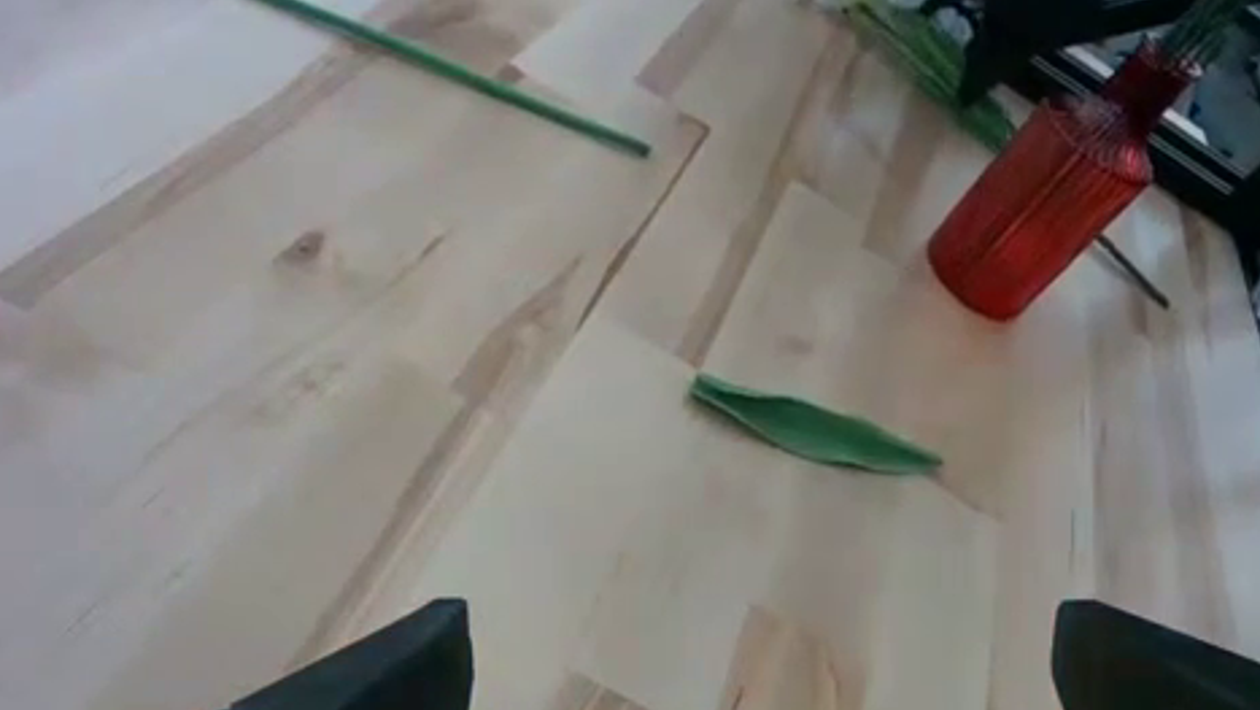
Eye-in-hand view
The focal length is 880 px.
1. Which of the image's two halves, left or right, should you print if you want the red vase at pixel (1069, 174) in the print?
right
2. The red vase sits toward which compass direction, west or east, if this photo was taken with the camera level and looking north?
east
